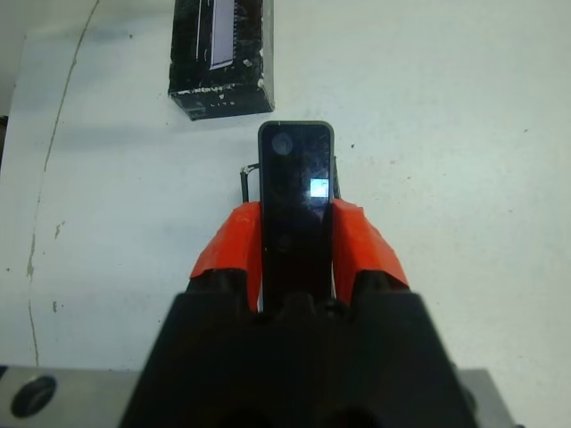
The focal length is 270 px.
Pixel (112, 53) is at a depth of 18.6 centimeters.
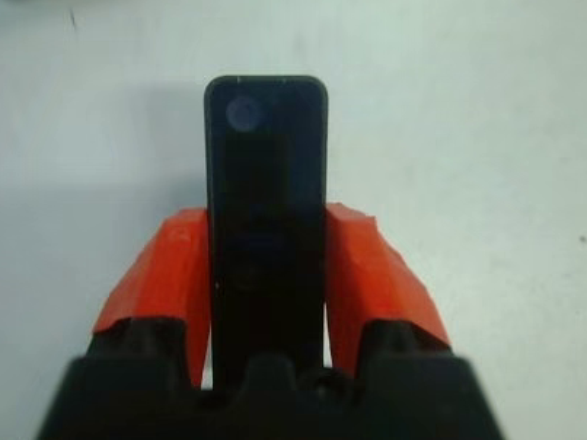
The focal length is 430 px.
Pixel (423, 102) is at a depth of 15.3 centimeters.
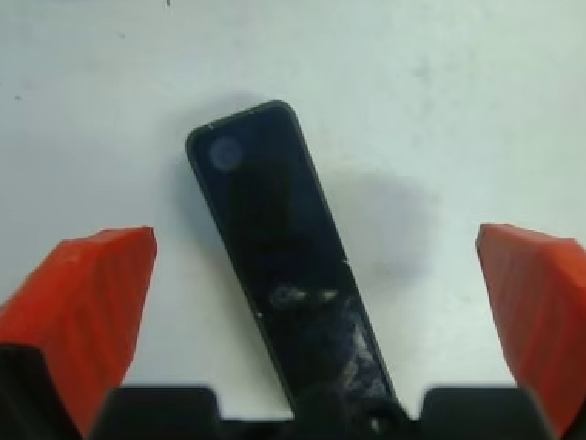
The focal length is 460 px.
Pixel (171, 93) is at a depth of 12.4 centimeters.
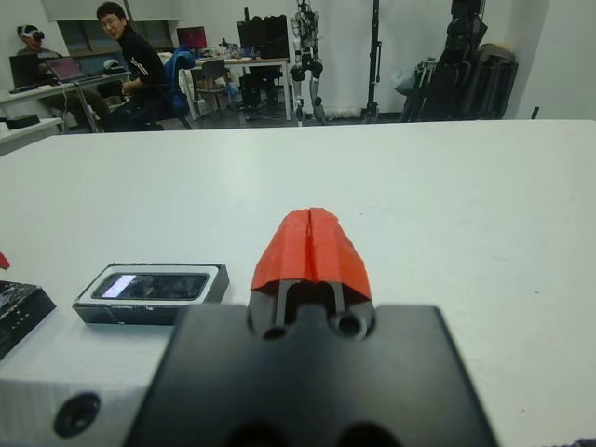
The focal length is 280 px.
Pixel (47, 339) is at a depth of 20.7 centimeters.
